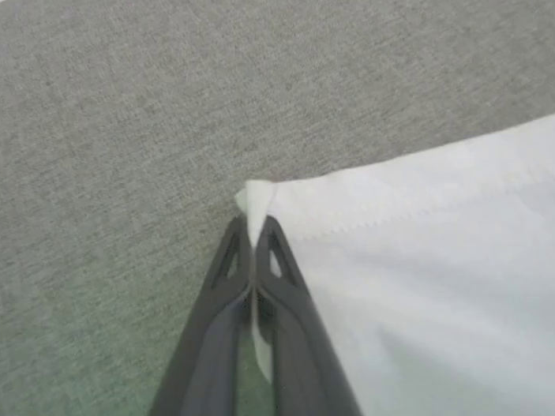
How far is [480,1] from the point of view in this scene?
0.127 metres

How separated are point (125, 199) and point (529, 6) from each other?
5.50 inches

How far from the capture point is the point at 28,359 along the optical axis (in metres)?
0.088

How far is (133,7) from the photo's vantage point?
12.6 cm

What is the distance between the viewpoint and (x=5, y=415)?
8.4cm

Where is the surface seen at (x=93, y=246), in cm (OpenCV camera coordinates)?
(-4.9, 1.0, 9.8)

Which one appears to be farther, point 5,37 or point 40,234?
point 5,37

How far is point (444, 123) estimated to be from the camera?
4.46 inches

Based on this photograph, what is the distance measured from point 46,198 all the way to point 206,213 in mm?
46

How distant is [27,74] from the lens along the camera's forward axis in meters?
0.116

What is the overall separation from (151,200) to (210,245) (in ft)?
0.069

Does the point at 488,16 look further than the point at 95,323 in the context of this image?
Yes

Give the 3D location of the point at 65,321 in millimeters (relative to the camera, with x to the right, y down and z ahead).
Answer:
(-53, 29, 91)

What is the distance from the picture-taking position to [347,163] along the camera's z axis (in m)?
0.109

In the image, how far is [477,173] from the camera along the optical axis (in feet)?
0.368

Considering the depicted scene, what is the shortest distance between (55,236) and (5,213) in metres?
0.018

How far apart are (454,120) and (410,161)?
0.72 inches

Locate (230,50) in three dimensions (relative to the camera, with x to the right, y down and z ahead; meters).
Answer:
(-0.015, -0.050, 0.119)

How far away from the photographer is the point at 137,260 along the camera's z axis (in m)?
0.097

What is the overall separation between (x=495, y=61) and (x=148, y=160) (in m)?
0.107
